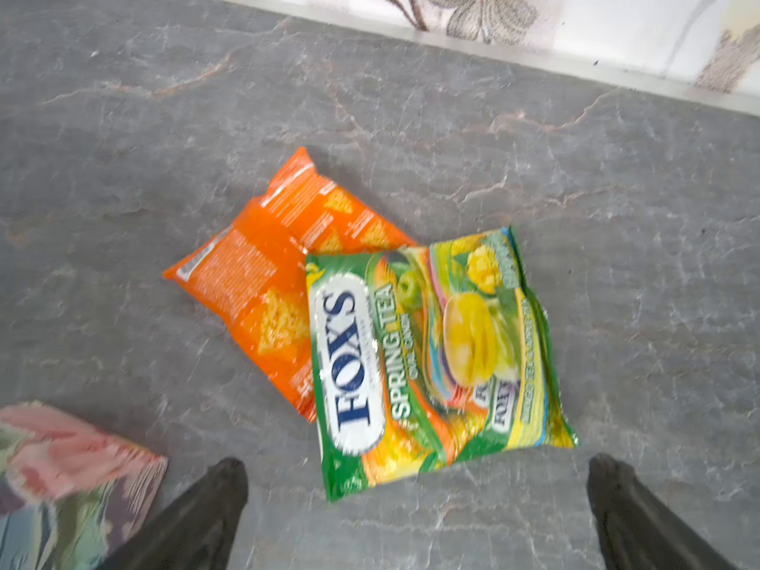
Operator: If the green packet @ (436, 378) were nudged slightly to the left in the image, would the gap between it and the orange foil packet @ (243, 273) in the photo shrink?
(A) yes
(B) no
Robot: A
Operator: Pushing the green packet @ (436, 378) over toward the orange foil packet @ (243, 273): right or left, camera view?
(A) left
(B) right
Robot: A
